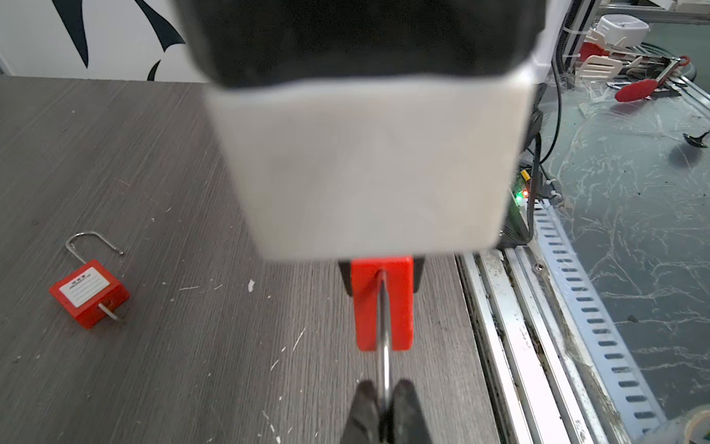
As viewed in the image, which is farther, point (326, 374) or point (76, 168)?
point (76, 168)

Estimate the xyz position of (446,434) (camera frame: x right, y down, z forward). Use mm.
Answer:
(71, 151, 263)

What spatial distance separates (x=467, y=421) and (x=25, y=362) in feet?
1.159

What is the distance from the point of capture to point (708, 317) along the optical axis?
0.313m

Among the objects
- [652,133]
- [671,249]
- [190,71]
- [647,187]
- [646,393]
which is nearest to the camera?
[646,393]

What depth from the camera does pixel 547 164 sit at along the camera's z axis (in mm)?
462

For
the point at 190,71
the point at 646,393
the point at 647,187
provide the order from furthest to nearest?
the point at 190,71
the point at 647,187
the point at 646,393

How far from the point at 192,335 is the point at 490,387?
26.0cm

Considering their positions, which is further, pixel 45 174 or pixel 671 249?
pixel 45 174

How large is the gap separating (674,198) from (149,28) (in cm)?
84.1

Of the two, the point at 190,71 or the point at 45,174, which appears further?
the point at 190,71

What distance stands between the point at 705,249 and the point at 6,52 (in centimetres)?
108.1

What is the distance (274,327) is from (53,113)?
0.482 metres

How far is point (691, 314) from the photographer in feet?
1.036

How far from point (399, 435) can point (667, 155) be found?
0.630m

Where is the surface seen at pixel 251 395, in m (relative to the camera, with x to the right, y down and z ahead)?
(-0.079, 0.126, 0.282)

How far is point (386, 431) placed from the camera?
8.3 cm

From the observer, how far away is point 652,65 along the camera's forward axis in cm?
64.4

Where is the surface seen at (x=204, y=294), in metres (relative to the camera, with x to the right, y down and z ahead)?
(-0.140, 0.063, 0.340)

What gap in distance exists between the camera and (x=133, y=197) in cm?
42.3

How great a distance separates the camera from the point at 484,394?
28.0 cm

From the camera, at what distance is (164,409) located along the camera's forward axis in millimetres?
277

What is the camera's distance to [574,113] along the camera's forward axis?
54.7 centimetres
